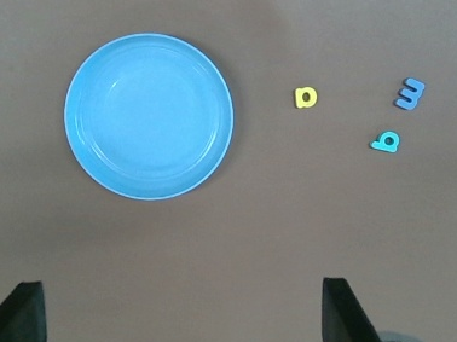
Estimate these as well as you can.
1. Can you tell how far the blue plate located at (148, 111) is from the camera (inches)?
Around 22.3 inches.
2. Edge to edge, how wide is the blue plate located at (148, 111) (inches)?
Looks like 7.8 inches.
